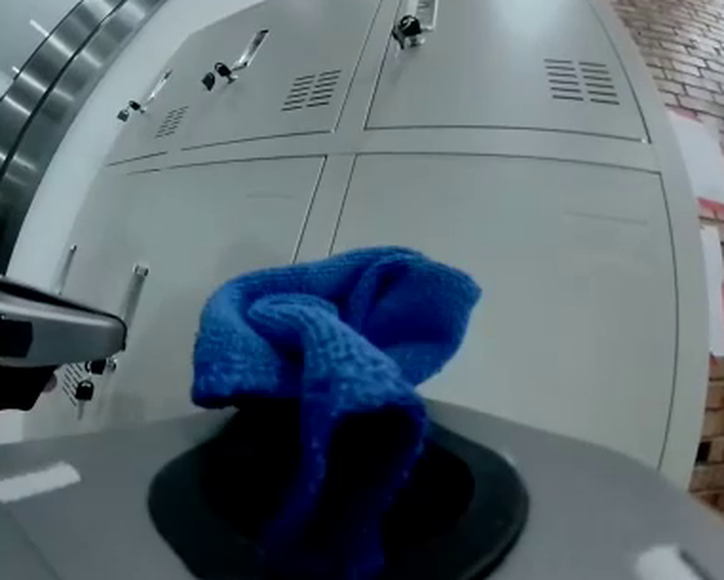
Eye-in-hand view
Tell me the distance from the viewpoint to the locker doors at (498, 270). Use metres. 0.187 meters
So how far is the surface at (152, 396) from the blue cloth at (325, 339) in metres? 0.293 meters
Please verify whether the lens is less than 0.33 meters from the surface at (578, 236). yes
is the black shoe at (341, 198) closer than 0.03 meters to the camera I can't answer that: there isn't a black shoe in the photo.
